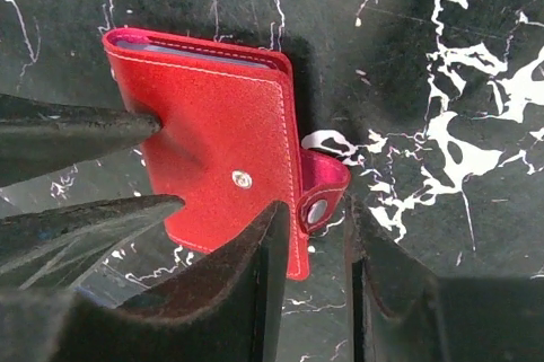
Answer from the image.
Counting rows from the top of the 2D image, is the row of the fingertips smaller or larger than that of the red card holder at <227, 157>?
The row number is larger for the fingertips.
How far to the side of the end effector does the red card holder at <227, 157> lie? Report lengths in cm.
3.5 centimetres left or so.
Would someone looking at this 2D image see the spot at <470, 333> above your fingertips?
No.
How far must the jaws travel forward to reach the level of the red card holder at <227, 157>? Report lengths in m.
0.038 metres along the approach axis.
